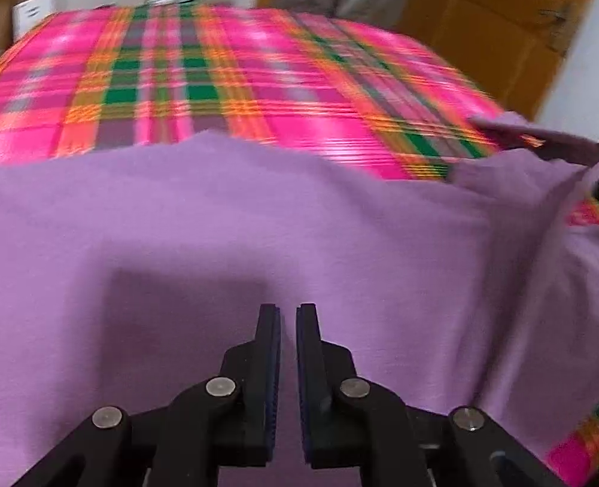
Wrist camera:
need distance the point at (137,227) to the point at (100,99)
Use millimeters. Number only.
Answer: 181
need distance the point at (411,374) to the point at (536,80)
Use millimeters. Number only.
Answer: 1199
need distance the point at (288,206) to the point at (189,123)
Use millimeters. Number only.
Answer: 126
Check: the point at (458,29) nearer than 2700 mm to camera? Return a boolean.
Answer: True
